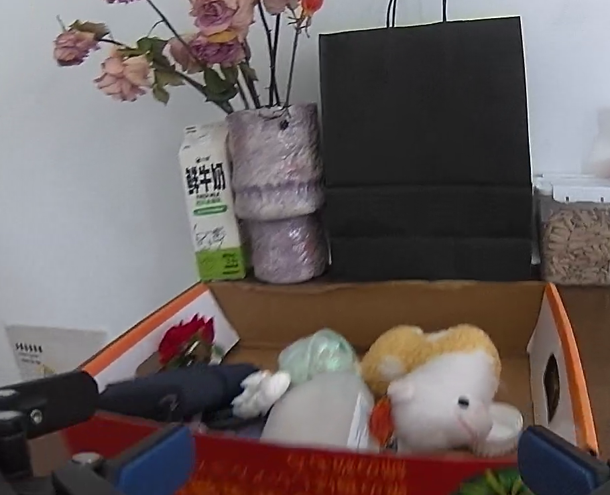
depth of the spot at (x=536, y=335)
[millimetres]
386 mm

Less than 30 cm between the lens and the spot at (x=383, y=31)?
no

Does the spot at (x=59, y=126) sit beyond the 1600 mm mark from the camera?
no

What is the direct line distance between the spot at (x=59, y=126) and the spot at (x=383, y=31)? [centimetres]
69.4 cm

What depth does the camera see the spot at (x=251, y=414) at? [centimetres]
31.7 cm

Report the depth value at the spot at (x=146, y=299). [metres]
0.954 m

